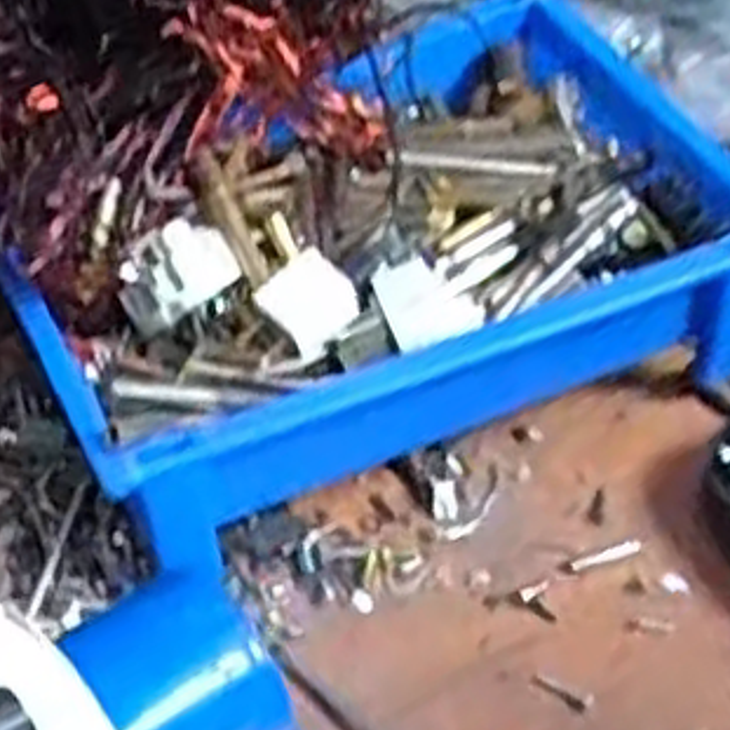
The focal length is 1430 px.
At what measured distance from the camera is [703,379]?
654mm

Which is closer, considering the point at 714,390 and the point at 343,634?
the point at 343,634

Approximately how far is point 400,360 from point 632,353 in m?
0.129

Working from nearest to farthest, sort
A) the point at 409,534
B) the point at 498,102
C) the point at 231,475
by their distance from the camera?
the point at 231,475 → the point at 409,534 → the point at 498,102

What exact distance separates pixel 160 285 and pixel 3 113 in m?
0.108

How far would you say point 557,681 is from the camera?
0.546 meters

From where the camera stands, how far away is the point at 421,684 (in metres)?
0.551

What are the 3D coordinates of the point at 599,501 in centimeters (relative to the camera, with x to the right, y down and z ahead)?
(10.1, 5.9, 61.6)

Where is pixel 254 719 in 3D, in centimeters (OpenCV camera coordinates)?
(-3.2, 10.3, 41.0)

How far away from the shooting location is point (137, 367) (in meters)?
0.594

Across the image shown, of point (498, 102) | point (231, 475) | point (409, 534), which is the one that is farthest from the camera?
point (498, 102)

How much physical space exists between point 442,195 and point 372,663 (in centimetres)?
20.4

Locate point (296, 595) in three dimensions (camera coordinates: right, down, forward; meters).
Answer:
(-0.028, 0.094, 0.577)

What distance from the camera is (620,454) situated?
637 millimetres

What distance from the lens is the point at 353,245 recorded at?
607 mm

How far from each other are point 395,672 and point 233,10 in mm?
301

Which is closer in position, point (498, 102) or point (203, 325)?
point (203, 325)

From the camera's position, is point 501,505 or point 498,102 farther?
point 498,102

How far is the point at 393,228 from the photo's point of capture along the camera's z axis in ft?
1.971

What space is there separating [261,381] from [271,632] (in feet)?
0.330

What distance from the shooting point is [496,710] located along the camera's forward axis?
1.765ft

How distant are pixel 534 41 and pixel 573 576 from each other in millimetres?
294

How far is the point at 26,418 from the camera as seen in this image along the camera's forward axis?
64.0 centimetres
